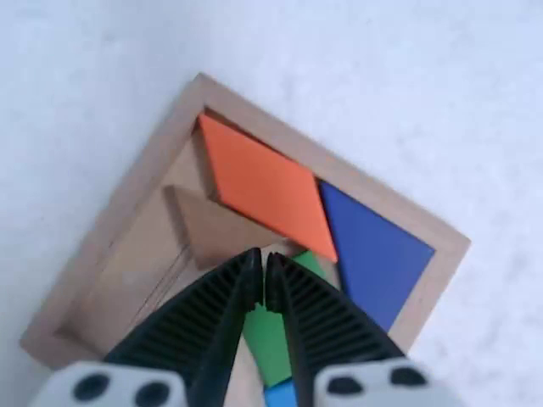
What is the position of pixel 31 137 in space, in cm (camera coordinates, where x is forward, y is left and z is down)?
(15.2, 9.8, -2.6)

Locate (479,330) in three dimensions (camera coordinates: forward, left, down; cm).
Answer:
(14.3, -7.4, 4.7)

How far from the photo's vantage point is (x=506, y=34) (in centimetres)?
15.1

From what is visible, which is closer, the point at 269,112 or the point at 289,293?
the point at 289,293

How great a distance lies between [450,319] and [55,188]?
159mm

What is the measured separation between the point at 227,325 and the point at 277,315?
43mm

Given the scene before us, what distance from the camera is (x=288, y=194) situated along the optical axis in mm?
141

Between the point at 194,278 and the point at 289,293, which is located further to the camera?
the point at 194,278

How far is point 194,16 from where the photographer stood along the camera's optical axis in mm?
154

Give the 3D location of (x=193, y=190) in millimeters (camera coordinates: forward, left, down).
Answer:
(148, 34, -5)

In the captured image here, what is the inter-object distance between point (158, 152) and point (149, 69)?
3.5 cm

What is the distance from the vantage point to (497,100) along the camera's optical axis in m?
0.150

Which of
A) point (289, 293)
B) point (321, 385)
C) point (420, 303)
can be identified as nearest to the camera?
point (321, 385)

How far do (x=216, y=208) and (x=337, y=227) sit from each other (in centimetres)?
4.5

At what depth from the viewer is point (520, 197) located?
0.147m

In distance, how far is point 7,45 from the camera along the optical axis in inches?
6.10

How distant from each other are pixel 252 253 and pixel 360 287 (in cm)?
4.2

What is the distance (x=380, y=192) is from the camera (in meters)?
0.141

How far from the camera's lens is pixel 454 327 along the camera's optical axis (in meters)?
0.143

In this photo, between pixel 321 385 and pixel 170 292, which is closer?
pixel 321 385

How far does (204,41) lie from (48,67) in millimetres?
64

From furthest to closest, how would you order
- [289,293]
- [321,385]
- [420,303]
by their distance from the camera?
[420,303] > [289,293] > [321,385]

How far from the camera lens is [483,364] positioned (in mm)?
142
